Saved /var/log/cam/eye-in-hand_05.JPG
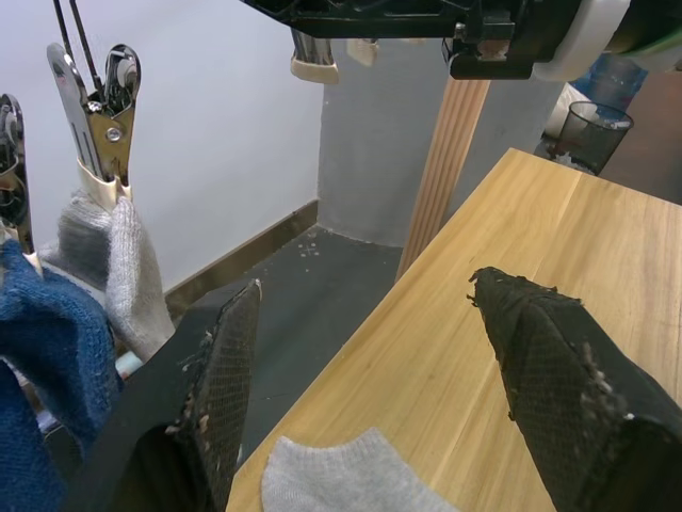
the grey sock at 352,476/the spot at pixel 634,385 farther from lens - The grey sock at 352,476.
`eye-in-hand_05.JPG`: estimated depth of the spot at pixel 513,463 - 26.2 cm.
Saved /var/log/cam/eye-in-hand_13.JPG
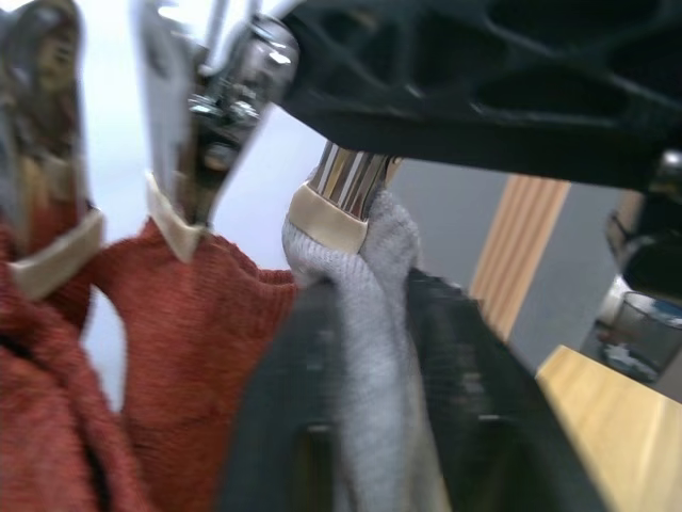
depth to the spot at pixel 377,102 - 6.6 cm.
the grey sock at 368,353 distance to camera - 8.6 cm.
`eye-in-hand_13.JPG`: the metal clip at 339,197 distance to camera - 8.8 cm.
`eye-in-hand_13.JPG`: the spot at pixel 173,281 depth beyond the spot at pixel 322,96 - 3.1 cm.
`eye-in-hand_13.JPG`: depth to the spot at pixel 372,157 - 7.9 cm.
